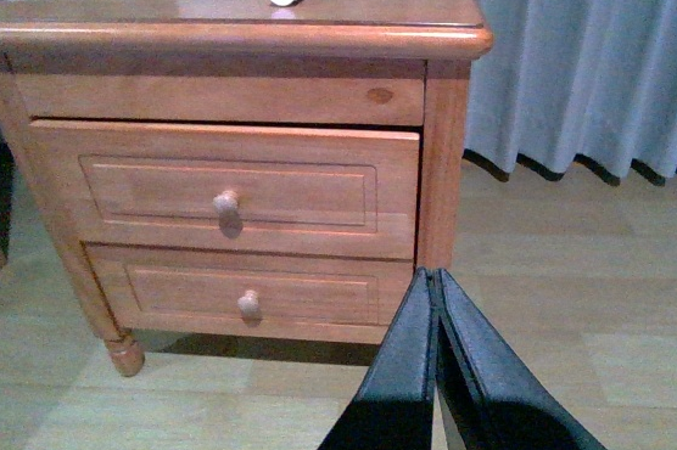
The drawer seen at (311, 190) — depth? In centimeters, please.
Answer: approximately 49 centimeters
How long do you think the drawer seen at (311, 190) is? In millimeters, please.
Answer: approximately 373 millimeters
